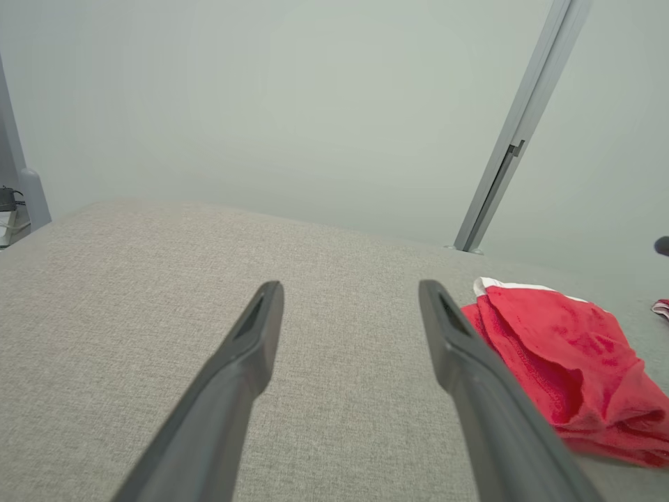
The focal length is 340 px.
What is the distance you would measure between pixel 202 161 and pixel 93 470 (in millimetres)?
665

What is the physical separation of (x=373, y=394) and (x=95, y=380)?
0.627 ft

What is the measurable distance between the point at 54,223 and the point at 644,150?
1065 mm

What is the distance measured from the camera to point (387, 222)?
0.80 m

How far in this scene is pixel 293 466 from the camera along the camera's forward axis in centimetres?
20.0

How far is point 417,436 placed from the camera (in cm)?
22.4

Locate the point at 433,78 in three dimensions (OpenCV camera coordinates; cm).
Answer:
(19.3, -33.4, 66.0)

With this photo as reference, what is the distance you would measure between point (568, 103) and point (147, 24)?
819mm

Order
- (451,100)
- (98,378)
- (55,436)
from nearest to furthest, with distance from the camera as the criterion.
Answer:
1. (55,436)
2. (98,378)
3. (451,100)

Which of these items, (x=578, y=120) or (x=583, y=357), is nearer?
(x=583, y=357)

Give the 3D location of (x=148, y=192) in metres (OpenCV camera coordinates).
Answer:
(-0.414, -0.129, 0.795)

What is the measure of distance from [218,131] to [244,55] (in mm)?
154

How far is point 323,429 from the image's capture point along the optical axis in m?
0.22

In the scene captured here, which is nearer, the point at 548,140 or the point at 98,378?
the point at 98,378

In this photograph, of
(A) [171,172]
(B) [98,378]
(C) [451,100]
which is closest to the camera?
(B) [98,378]

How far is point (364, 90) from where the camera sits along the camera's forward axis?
0.68 meters

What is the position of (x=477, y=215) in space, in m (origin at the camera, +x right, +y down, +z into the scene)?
(0.336, -0.082, 0.781)

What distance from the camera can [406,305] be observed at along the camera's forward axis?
1.136 ft

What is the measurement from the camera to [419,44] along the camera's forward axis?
635 millimetres

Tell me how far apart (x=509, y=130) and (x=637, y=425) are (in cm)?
63.5

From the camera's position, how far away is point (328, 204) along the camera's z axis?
0.79m

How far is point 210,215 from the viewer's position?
0.49m

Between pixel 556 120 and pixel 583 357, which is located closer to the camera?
pixel 583 357
